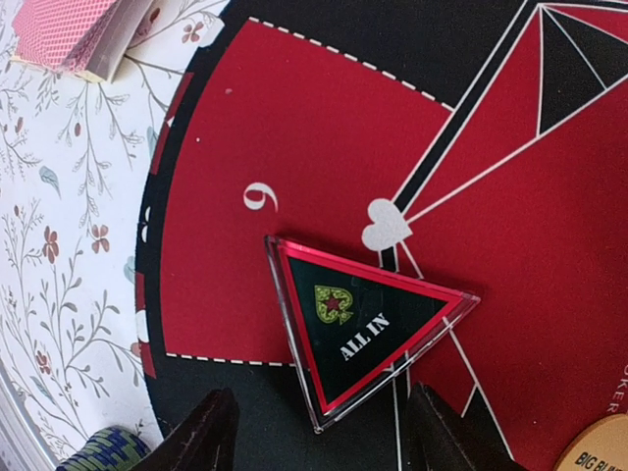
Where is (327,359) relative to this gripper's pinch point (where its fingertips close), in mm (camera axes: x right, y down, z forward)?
(2, -11, 11)

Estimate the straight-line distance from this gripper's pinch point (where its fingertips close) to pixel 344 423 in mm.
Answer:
22

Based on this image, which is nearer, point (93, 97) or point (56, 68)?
point (56, 68)

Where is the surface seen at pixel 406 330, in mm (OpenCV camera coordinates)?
(28, 30, 99)

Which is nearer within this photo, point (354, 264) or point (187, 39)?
point (354, 264)

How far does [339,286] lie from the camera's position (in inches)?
4.07

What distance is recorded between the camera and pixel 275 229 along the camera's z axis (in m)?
0.11

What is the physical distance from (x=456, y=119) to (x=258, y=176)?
7.0 centimetres

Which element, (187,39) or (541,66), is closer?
(541,66)

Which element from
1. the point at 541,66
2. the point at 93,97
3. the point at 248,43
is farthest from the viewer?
the point at 93,97

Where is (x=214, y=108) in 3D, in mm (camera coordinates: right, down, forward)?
(-39, -48, 118)

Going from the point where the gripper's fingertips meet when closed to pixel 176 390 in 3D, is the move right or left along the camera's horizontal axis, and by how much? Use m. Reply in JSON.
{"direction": "left", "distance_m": 0.060}

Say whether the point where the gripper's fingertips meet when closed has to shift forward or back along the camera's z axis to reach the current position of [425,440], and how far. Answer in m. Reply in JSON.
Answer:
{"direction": "back", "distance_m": 0.021}

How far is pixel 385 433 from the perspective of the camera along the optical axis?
103 millimetres

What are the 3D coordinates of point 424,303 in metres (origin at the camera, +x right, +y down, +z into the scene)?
(0.033, 0.022, 0.098)

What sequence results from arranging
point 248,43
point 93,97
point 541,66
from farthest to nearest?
point 93,97 → point 248,43 → point 541,66

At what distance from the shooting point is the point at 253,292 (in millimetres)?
114

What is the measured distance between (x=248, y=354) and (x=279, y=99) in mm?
92

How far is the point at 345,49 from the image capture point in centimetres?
10.7

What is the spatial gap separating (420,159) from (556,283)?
63mm

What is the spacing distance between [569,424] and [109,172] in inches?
8.70

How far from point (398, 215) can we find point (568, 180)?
0.204ft

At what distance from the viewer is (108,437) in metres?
0.12

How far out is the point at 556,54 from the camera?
90 millimetres

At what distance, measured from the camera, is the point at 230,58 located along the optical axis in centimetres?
11.7

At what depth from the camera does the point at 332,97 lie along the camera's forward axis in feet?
0.35
